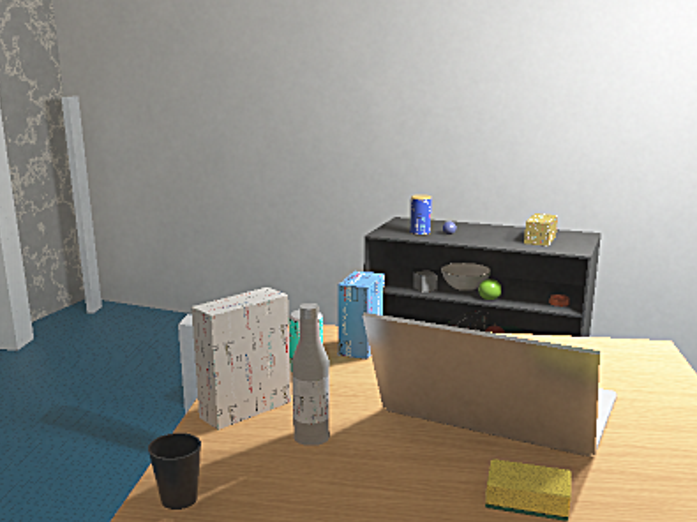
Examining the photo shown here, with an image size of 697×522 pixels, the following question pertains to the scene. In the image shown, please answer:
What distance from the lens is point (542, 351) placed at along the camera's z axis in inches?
42.54

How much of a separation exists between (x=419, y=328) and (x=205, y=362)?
0.363 meters

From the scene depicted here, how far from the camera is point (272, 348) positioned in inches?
50.97

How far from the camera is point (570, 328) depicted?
2567mm

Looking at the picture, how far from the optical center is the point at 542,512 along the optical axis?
40.09 inches

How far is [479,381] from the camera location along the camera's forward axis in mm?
1175

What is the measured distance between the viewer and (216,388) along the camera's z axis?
4.021ft

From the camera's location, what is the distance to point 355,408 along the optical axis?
1.330 m

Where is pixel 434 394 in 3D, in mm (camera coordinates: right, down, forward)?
(142, 225, 1238)

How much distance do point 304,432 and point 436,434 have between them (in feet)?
0.731

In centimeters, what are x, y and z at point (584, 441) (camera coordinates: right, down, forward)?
(36.2, 28.2, 116.1)

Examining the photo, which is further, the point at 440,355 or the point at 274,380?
the point at 274,380

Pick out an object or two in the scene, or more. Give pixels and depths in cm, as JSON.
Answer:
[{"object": "laptop", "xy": [491, 383], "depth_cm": 116.6}, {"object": "cup", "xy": [177, 471], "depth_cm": 99.7}, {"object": "box", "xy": [242, 357], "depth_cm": 125.2}]

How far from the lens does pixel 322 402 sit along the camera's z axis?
1.187 meters

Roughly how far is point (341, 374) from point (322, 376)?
0.300 metres

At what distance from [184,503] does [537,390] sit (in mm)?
546
